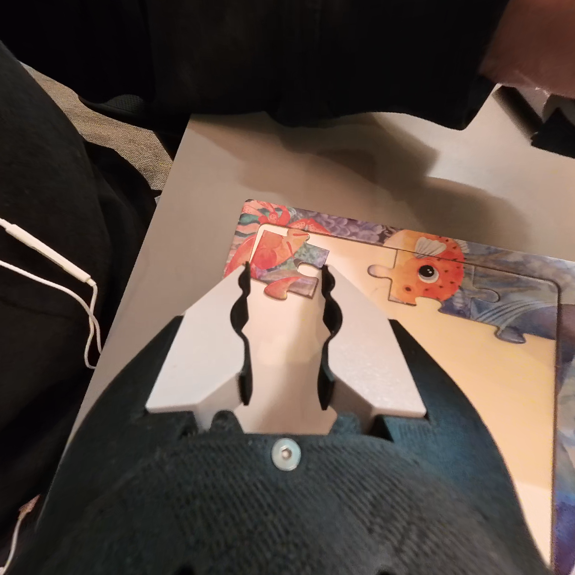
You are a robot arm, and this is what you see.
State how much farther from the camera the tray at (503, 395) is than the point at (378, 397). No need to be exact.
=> About 0.07 meters
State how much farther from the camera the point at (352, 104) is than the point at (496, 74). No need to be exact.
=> About 0.04 meters
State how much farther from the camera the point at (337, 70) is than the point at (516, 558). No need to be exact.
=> About 0.08 meters
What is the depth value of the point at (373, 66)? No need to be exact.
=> About 0.11 meters
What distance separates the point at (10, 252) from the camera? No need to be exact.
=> About 0.12 meters
